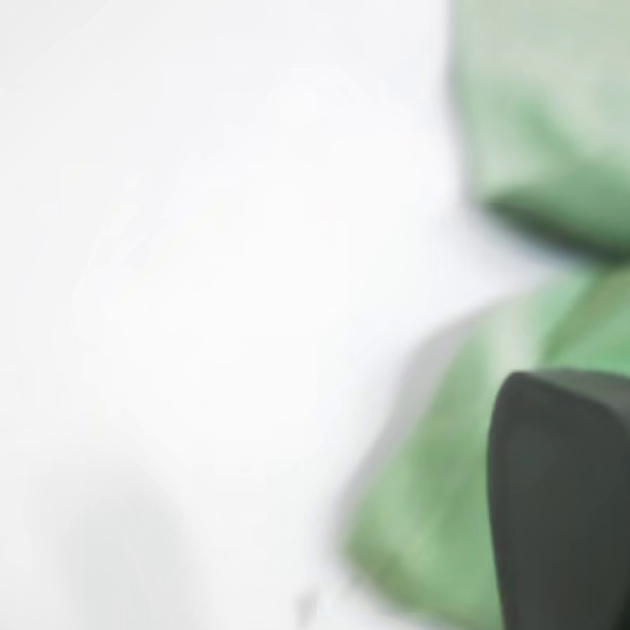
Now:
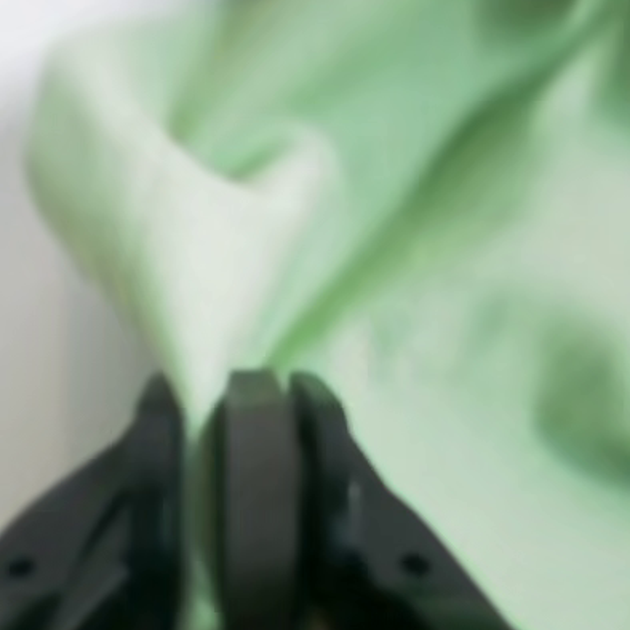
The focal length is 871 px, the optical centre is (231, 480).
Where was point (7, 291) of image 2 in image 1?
[424, 372]
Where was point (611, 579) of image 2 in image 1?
out of view
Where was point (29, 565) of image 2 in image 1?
on the gripper
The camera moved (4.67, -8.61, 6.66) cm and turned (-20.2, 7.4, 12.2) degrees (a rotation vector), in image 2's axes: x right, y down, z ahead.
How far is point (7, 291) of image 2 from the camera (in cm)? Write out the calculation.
In image 1: (424, 372)
Lens distortion: small
Without the rotation = (424, 372) rotated by (20.2, -7.4, -12.2) degrees = (260, 7)
Disparity in y = 7 - 291 = -284 px
Pixels from centre = 7 - 480 = -473 px
Depth = (focal length * move down - pixels from centre * move ahead) / disparity = (871 * (-8.61) - (-473) * 6.66) / (-284) = (-7499.31 - (-3150.18)) / (-284) = -4349.13 / (-284) = 15.3 cm
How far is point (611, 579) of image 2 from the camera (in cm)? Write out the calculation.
In image 1: out of view, so can't triangulate
Depth by eye ≈ 15.5 cm
